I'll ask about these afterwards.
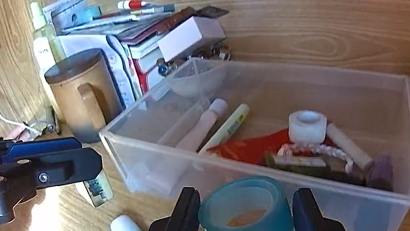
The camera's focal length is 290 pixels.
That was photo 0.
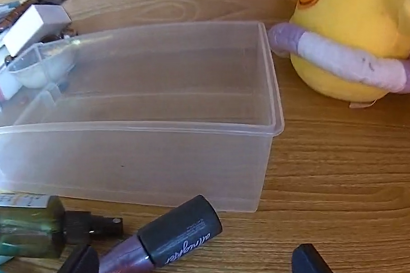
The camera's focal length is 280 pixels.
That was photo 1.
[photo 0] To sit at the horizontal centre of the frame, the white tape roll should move left.
